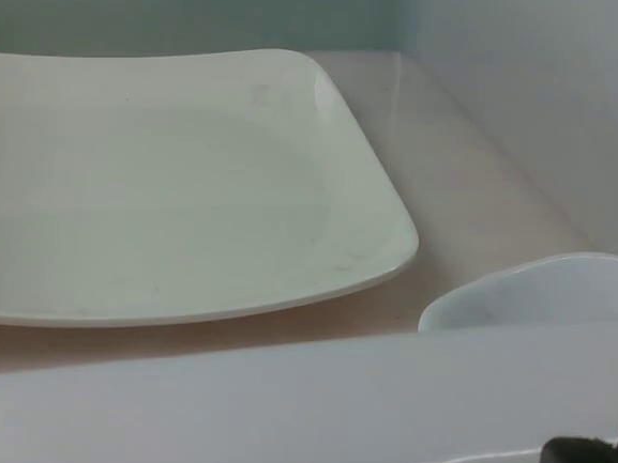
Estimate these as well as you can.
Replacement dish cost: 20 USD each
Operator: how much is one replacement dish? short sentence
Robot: One replacement dish costs 20 USD.
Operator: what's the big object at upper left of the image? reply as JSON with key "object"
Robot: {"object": "white plate"}
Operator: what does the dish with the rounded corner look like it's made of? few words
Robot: Glossy glazed ceramic, or similar
Operator: Estimate how far from the lens the point @ (224,461) is. [centimetres]
Robot: About 13.2 centimeters from the camera.
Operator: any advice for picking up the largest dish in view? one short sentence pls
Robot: Grip it gently by the rim and keep it level, since it could chip or break if dropped.
Operator: How far off is the surface at (195,24) from whoever took this picture? [centimetres]
Robot: The depth is 59.5 centimeters.
